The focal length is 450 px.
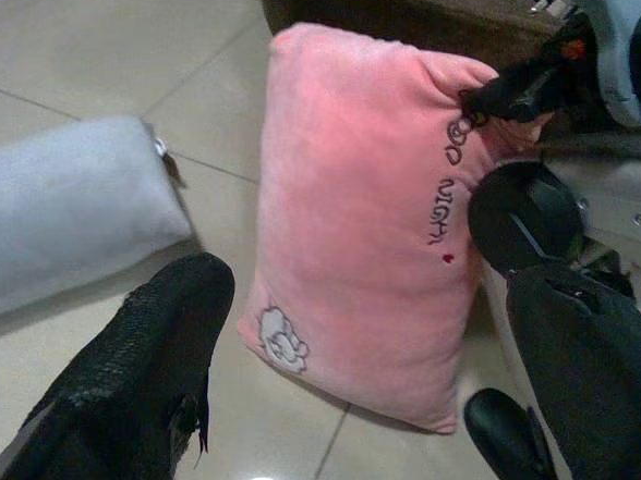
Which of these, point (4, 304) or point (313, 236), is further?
point (4, 304)

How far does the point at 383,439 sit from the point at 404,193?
1.076ft

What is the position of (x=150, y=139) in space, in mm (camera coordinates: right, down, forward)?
(-244, -145, 649)

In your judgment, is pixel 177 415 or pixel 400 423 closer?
pixel 177 415

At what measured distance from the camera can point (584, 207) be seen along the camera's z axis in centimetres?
27.5

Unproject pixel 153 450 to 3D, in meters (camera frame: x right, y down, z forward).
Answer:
(-0.025, 0.032, 0.068)

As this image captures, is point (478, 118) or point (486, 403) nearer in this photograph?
point (478, 118)

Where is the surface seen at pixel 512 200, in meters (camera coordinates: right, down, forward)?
(0.132, -0.027, 0.301)

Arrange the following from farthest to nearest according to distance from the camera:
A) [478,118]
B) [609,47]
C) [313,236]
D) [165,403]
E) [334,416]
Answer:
[334,416]
[313,236]
[478,118]
[609,47]
[165,403]

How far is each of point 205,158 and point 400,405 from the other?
51.4 centimetres

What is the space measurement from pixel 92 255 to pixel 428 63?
450 mm

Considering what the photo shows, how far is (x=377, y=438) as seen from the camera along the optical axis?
1.726 feet

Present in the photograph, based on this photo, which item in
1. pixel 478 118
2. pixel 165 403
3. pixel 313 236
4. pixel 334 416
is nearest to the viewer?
pixel 165 403

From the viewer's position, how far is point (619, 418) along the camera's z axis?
6.6 cm

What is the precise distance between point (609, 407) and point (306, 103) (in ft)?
1.169

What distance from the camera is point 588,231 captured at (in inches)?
10.95

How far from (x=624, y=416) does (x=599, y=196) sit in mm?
236

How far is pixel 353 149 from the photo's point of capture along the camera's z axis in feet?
1.177

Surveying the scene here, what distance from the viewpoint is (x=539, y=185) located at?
0.939 feet

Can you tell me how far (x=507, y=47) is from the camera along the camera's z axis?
35.1 centimetres

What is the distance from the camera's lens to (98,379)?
59 millimetres

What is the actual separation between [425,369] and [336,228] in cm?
17.1

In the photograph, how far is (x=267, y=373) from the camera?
0.558 metres
